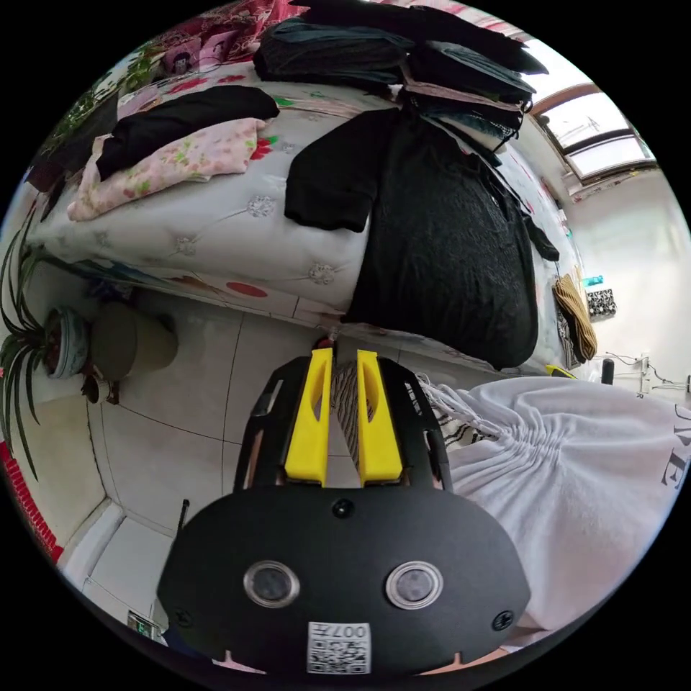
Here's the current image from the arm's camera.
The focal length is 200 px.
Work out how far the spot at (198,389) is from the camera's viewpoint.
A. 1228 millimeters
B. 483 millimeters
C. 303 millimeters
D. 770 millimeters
D. 770 millimeters
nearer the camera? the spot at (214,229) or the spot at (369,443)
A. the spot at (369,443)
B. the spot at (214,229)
A. the spot at (369,443)
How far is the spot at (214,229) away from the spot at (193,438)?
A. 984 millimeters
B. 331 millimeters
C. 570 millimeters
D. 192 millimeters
A. 984 millimeters
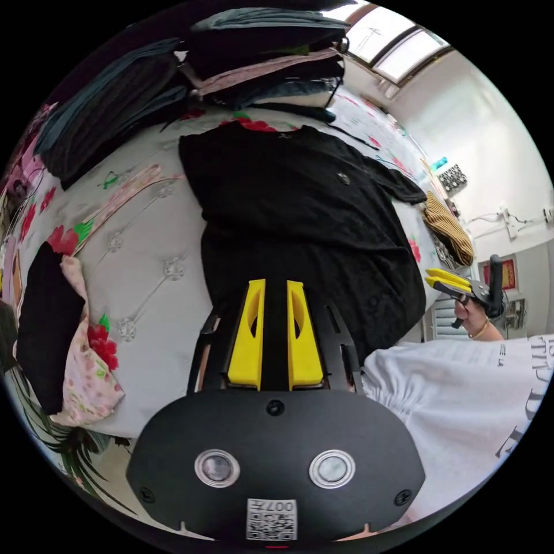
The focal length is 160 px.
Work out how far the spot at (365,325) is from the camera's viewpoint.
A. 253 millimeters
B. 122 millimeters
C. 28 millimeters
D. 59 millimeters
A. 253 millimeters
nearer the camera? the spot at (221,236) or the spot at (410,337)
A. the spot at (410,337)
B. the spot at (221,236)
B. the spot at (221,236)
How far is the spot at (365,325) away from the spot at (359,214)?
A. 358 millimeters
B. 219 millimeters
B. 219 millimeters
